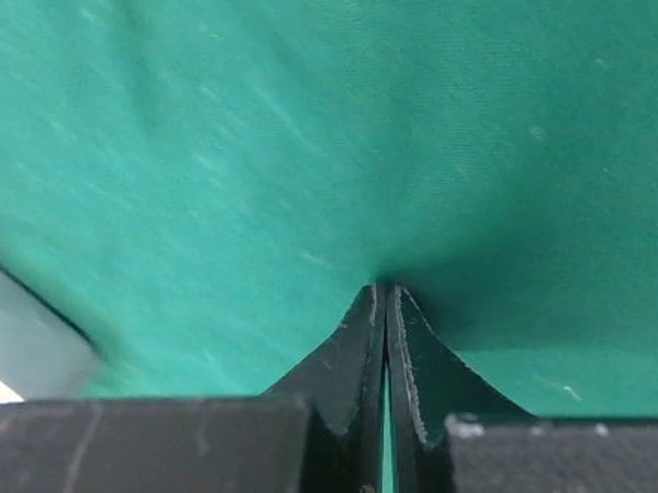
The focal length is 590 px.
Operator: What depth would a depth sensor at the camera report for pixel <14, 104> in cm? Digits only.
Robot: 15.6
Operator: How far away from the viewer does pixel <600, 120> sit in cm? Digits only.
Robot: 9.9
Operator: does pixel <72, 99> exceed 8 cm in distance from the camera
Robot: Yes
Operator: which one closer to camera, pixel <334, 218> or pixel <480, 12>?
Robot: pixel <480, 12>
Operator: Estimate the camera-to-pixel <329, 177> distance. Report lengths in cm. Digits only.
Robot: 13.0
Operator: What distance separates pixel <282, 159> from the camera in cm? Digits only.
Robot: 13.2
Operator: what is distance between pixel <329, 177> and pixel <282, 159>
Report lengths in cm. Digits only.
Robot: 1.1
